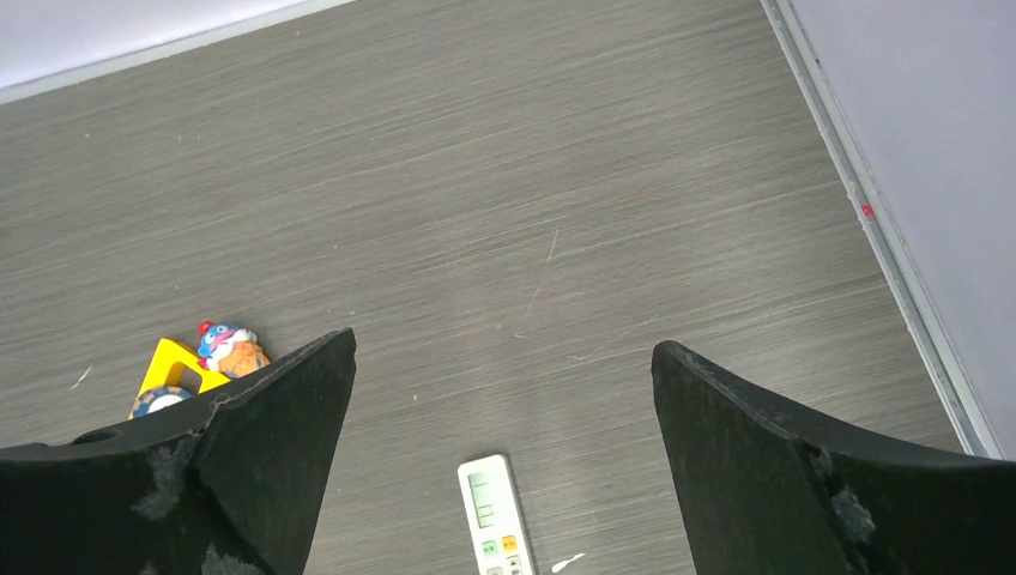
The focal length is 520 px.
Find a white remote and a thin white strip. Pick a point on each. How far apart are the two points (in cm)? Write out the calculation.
White remote: at (499, 542), depth: about 35.8 cm
Thin white strip: at (30, 89), depth: about 56.5 cm
Gap across the image: about 65.3 cm
Depth gap = 56.5 - 35.8 = 20.7 cm
Distance = sqrt(gap across the image^2 + depth gap^2) = sqrt(65.3^2 + 20.7^2) = 68.5 cm
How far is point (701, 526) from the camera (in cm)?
11.1
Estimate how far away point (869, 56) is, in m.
0.399
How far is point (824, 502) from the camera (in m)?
0.068
